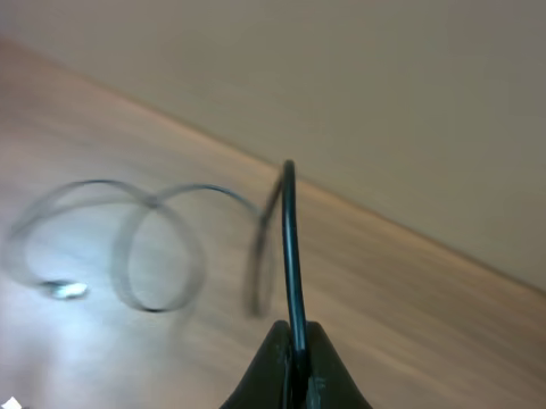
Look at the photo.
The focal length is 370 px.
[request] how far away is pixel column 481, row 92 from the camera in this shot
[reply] Approximately 303 millimetres.
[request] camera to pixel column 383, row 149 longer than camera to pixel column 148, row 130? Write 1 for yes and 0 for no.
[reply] 0
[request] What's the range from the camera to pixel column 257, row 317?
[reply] 413 millimetres, roughly.
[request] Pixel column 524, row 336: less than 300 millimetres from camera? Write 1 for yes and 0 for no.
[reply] 0
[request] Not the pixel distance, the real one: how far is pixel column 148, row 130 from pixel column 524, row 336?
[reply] Around 567 millimetres, point to point.
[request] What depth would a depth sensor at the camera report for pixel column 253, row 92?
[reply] The depth is 446 millimetres.
